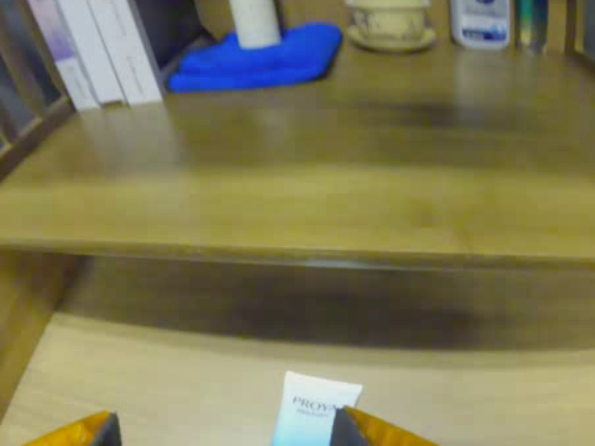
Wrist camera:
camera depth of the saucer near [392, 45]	0.372 metres
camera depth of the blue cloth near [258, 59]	0.354 metres
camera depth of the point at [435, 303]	0.286 metres
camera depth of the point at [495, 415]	0.215 metres
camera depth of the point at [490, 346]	0.254 metres
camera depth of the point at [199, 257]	0.201 metres
